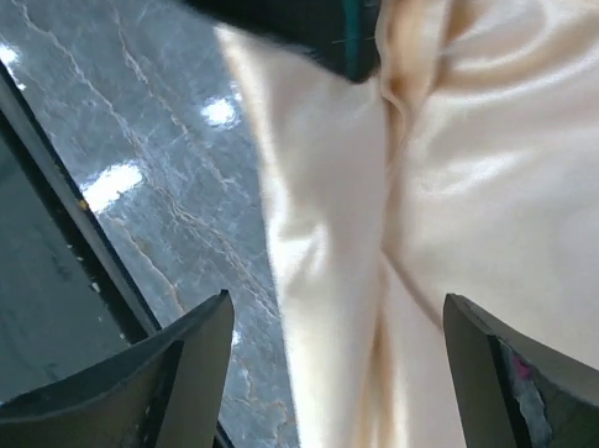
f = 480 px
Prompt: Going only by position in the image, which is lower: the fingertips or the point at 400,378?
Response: the point at 400,378

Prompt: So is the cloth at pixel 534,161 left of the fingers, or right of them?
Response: right

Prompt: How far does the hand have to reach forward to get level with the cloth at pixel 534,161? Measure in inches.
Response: 2.4

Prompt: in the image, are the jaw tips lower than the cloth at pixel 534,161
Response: yes

